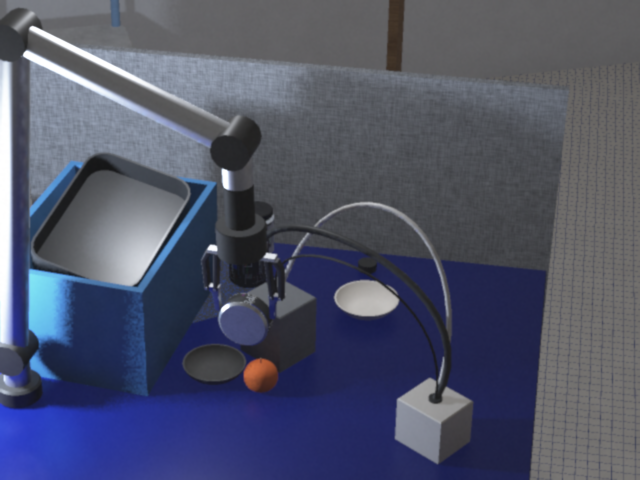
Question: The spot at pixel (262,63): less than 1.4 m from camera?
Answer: no

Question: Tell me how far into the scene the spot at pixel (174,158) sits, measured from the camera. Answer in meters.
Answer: 3.51 m

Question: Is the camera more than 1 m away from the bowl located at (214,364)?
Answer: yes

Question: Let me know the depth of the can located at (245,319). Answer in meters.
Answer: 2.50 m

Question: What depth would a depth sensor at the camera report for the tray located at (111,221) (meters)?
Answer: 2.86 m

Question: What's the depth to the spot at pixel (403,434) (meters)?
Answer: 2.63 m

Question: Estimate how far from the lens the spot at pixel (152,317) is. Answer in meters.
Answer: 2.70 m

